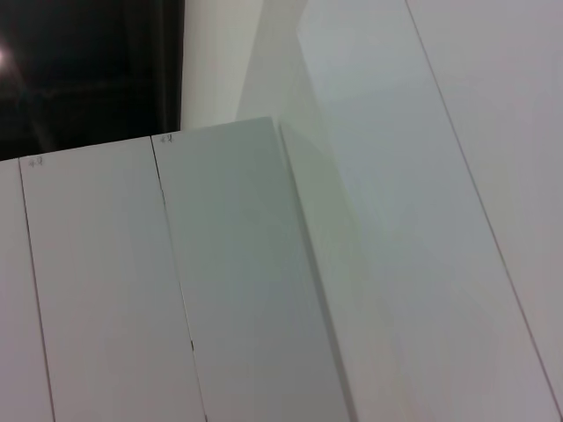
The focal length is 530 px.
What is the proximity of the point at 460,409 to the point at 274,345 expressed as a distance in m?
0.643

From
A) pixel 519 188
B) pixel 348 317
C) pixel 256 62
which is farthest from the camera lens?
pixel 256 62

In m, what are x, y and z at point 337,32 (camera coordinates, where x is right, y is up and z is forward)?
(0.089, 0.323, 0.959)

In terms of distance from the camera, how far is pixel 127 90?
4374 millimetres

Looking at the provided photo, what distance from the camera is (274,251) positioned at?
4.702ft

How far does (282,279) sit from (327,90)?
565 mm

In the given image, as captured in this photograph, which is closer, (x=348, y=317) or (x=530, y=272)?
(x=530, y=272)

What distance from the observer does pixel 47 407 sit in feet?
4.177

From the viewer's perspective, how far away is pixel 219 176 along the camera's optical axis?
1.466m

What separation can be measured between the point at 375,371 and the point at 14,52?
11.753 feet

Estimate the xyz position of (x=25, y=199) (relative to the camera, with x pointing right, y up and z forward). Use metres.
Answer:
(-0.674, 0.036, 1.385)

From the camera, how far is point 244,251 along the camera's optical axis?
1424 mm

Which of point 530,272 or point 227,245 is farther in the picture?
point 227,245

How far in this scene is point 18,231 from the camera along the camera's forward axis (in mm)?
1359

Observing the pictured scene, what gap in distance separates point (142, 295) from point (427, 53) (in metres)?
0.956

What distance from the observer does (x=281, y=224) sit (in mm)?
1451

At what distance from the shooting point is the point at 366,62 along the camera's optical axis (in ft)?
2.872

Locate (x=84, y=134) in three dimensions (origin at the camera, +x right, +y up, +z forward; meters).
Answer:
(-1.706, 0.654, 4.492)

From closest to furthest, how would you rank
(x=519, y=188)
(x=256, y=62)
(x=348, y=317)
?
(x=519, y=188)
(x=348, y=317)
(x=256, y=62)

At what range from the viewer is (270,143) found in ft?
4.933

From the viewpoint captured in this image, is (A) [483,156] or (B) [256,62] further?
(B) [256,62]

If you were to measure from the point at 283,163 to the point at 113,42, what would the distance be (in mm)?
2987

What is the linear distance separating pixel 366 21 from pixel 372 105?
0.427ft
